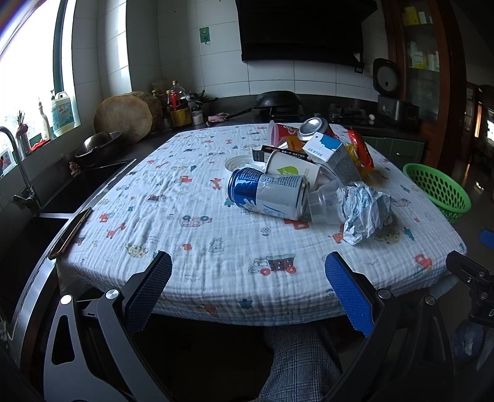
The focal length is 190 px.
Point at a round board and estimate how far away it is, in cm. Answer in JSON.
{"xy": [123, 117], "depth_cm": 77.5}
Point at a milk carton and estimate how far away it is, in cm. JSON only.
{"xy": [332, 152], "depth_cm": 25.0}
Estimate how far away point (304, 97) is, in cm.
120.1
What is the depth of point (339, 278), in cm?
8.9
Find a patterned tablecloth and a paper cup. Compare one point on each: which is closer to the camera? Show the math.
Patterned tablecloth: pixel (185, 197), depth ≈ 35.1 cm
Paper cup: pixel (291, 169), depth ≈ 29.8 cm
Depths: 29.8 < 35.1
Closer: paper cup
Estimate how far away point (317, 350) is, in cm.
20.4
